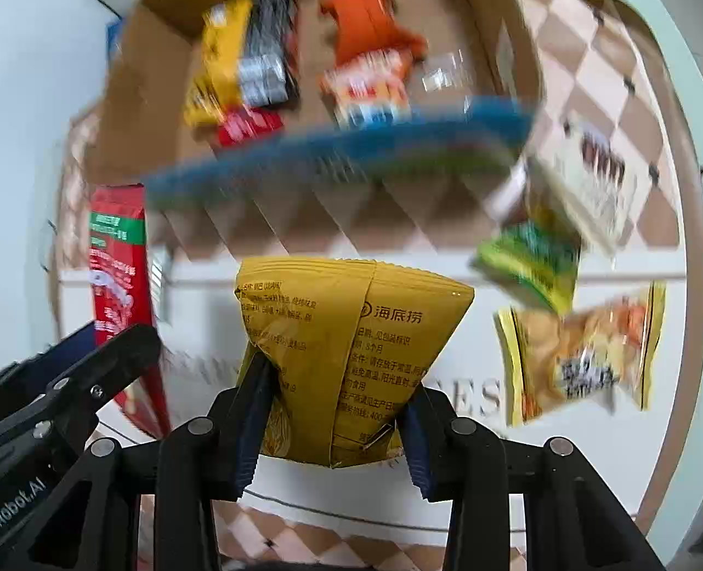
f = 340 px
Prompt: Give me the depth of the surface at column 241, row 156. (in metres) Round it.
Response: about 0.20 metres

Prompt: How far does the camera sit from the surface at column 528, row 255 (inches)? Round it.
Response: about 9 inches

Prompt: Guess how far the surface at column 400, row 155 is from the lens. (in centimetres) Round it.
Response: about 21 centimetres

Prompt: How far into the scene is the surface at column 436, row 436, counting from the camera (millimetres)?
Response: about 77 millimetres

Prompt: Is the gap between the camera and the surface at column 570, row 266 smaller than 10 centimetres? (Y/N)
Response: N

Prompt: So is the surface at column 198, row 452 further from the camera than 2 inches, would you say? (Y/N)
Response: Y

